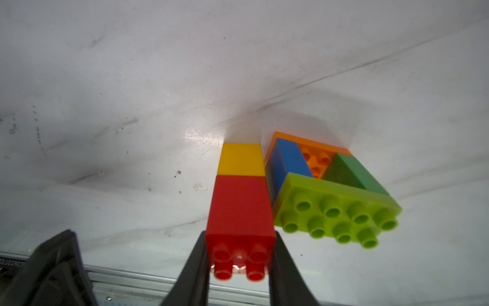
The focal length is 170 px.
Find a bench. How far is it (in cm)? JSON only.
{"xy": [106, 79], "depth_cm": 12.2}
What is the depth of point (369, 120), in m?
0.13
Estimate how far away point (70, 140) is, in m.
0.15
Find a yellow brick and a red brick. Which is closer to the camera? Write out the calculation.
Yellow brick: at (241, 158), depth: about 12.3 cm
Red brick: at (239, 212), depth: about 8.4 cm
Compare the depths: 8.4 < 12.3
Closer to the camera: red brick
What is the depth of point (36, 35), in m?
0.11
